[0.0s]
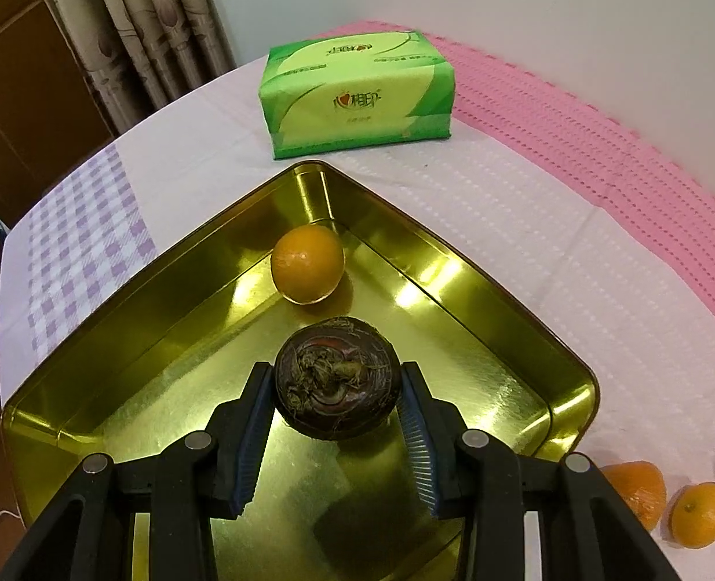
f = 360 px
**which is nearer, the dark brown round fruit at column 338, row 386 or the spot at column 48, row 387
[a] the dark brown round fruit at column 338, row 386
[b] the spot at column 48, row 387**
a

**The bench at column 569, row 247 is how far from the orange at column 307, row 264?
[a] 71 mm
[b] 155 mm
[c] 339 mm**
b

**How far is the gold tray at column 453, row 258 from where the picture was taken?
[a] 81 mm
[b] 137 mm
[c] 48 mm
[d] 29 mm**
b

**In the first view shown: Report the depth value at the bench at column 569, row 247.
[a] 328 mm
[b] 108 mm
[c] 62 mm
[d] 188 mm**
d

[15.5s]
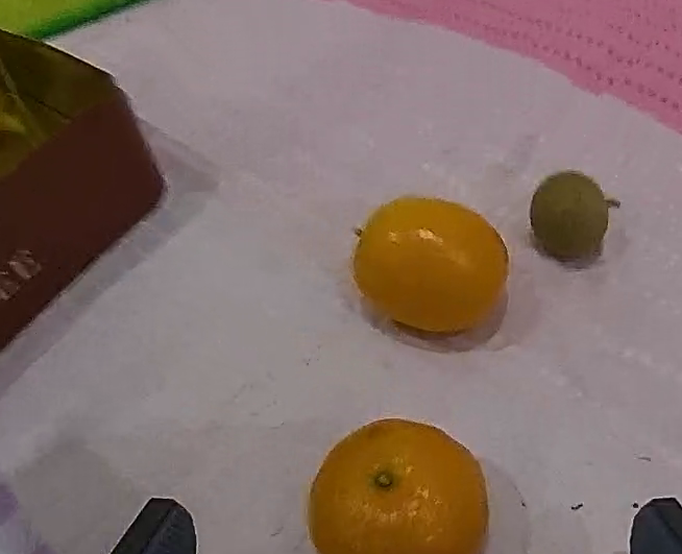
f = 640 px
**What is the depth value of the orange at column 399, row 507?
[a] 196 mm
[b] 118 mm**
b

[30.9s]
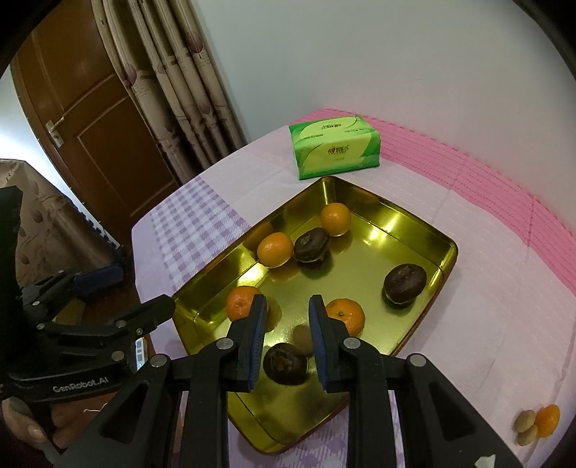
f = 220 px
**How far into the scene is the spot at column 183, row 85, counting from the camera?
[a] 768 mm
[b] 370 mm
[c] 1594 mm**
a

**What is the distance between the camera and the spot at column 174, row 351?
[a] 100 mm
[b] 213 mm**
b

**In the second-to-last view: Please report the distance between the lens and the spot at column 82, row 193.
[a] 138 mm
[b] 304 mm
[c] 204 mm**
c

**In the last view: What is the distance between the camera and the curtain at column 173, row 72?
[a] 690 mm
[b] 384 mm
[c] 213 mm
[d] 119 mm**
a

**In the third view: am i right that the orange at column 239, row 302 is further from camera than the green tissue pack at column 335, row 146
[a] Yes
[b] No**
b

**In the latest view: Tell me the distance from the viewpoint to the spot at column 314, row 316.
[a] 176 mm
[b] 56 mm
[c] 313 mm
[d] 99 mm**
d

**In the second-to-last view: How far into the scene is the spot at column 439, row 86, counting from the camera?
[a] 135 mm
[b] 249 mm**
b

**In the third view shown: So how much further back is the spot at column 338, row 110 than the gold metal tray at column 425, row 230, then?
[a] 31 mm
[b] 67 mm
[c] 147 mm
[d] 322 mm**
d

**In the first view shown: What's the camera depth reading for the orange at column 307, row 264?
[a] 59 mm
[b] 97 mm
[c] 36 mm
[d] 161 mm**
d

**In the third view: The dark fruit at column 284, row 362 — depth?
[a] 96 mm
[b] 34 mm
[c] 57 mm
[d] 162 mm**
d

